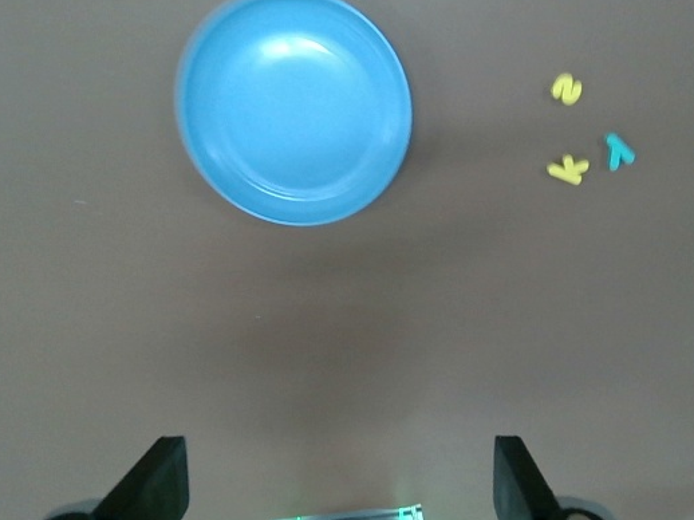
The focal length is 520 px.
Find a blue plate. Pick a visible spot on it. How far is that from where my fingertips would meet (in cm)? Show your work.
Where the fingertips would meet: pixel (342, 447), depth ≈ 16.4 cm
Blue plate: pixel (292, 97), depth ≈ 45.1 cm
Ahead = object depth − fingertip depth = 45.1 − 16.4 = 28.7 cm
Right of the fingertips ≈ -6.1 cm
Down from the fingertips ≈ -19.6 cm
Distance = √(ahead² + right² + down²) = √(28.7² + (-6.1)² + (-19.6)²) = 35.3 cm
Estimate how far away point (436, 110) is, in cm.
46.4
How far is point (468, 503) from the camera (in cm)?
64.2
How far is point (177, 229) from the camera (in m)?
0.505
